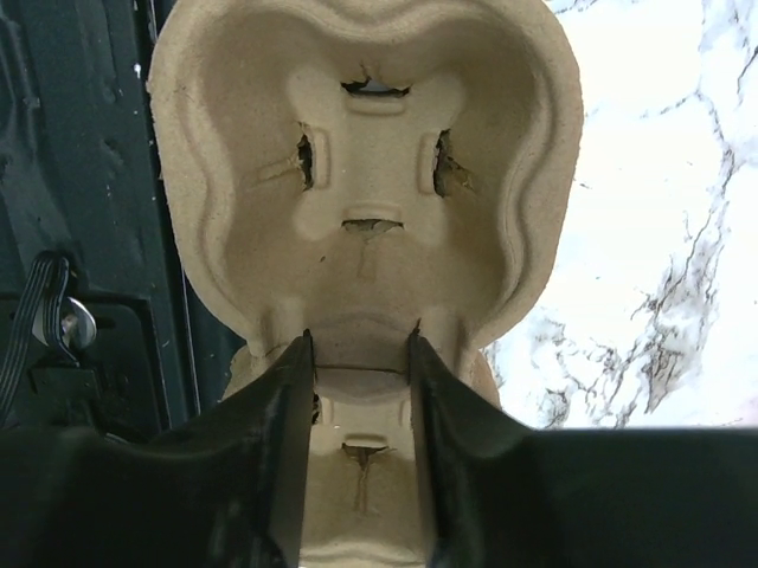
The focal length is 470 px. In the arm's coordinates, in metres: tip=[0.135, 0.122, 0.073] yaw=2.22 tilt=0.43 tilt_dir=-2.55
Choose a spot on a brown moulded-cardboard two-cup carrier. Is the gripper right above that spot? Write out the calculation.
Brown moulded-cardboard two-cup carrier: at (370, 156)
Spot straight below the gripper: (363, 347)
Error right in the picture ~ 0.003 m
Error up in the picture ~ 0.054 m
Picture right, in the arm's axes = (cos(yaw), sin(yaw)) = (cos(2.22), sin(2.22)) = (-0.605, 0.797)
Picture up, in the arm's axes = (-sin(yaw), cos(yaw)) = (-0.797, -0.605)
Move = error right * picture right + error up * picture up = 0.003 * (-0.605, 0.797) + 0.054 * (-0.797, -0.605) = (-0.045, -0.030) m
Target = tip + move = (0.135, 0.122) + (-0.045, -0.030) = (0.090, 0.092) m
Length of the move = sqrt((-0.045)**2 + (-0.030)**2) = 0.054 m
Lined up (within 0.02 m)? 0.054 >= 0.02, so no
